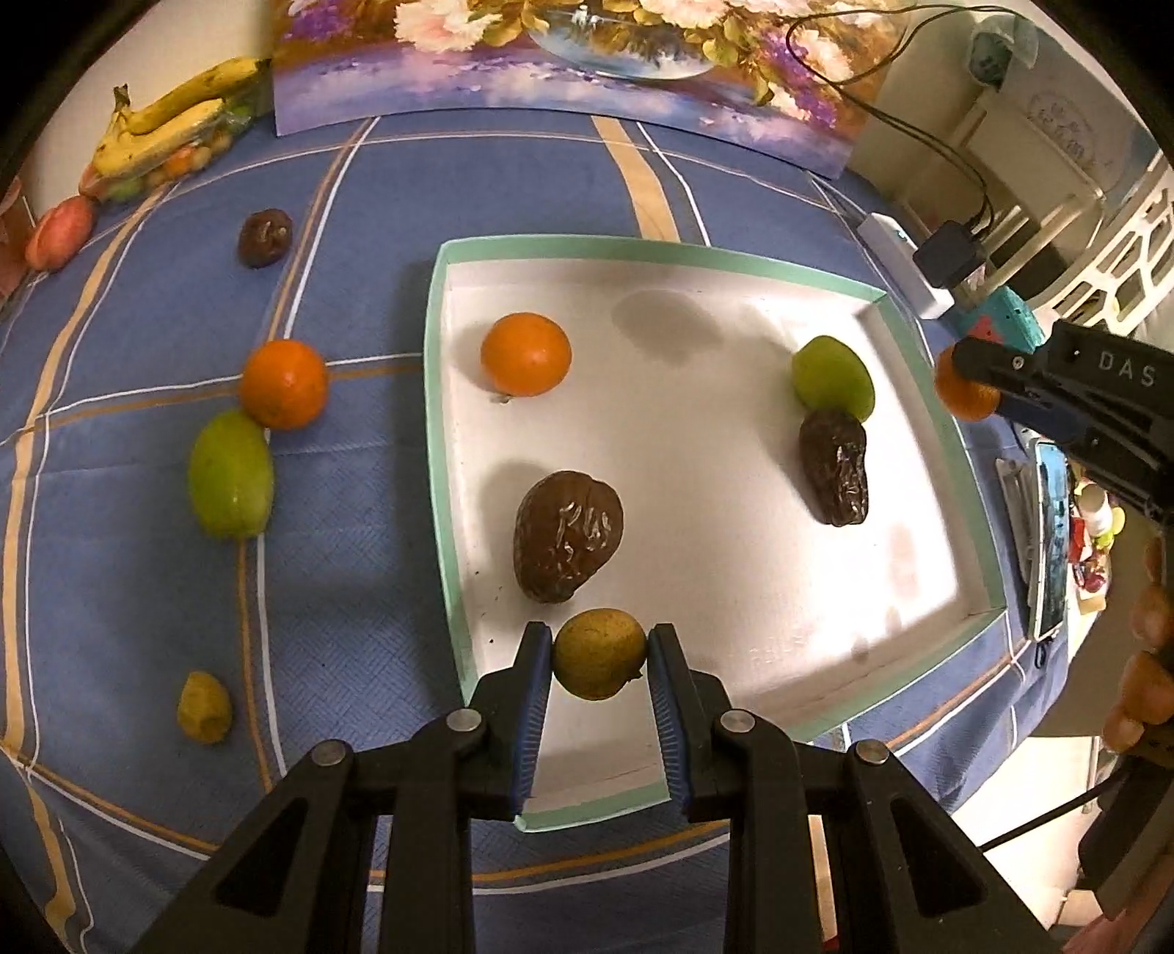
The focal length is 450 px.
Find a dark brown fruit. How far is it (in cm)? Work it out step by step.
Location: (569, 528)
Edges: (517, 577), (607, 486)
Apparent span = sqrt((607 - 517)**2 + (577 - 486)**2) = 128 px
True span ~ 4.1 cm
Depth = focal length * true span / apparent span = 450 * 4.1 / 128 = 14.4 cm
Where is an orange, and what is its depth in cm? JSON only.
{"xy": [283, 382], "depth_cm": 12.8}
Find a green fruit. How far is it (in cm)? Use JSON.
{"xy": [230, 468], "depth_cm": 11.4}
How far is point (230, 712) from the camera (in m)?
0.11
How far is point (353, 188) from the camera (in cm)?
19.5
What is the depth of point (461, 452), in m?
0.16
